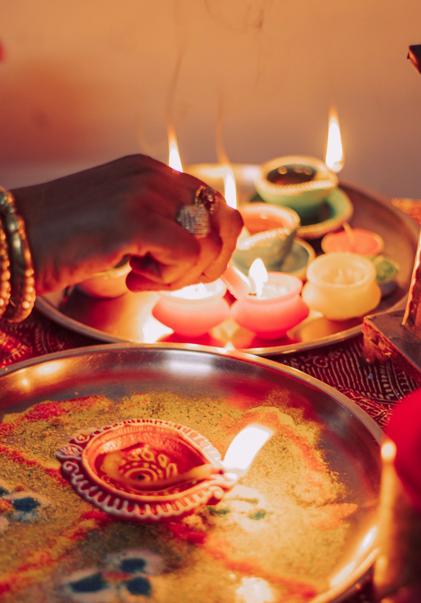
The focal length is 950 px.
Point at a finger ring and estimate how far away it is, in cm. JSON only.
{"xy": [199, 212], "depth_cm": 55.4}
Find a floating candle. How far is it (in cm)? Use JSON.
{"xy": [271, 305], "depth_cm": 62.8}
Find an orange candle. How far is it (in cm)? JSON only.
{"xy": [353, 241], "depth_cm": 74.4}
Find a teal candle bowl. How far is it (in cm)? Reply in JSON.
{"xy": [295, 183], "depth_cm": 79.2}
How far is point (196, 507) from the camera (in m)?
0.493
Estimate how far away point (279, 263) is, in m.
0.711
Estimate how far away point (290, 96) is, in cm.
104.0
